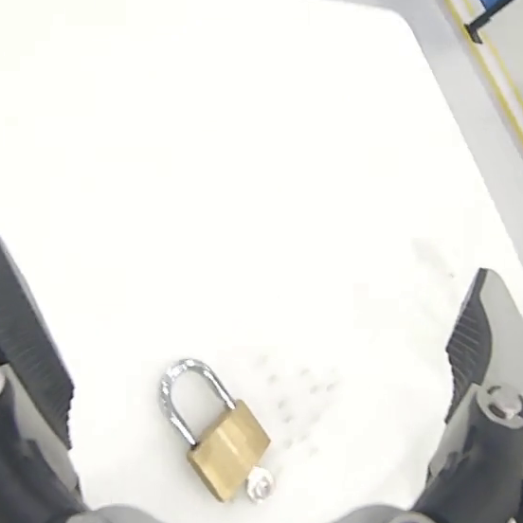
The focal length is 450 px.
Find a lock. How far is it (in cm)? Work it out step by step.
Location: (228, 449)
Edges: (173, 365), (262, 499)
Size in the image = sqrt((262 - 173)^2 + (499 - 365)^2) = 161 px
Physical size ≈ 9.6 cm
Distance = focal length * physical size / size in the image = 450 * 9.6 / 161 = 26.8 cm
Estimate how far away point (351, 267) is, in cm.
37.8
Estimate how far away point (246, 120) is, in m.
0.358
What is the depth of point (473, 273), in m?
0.502
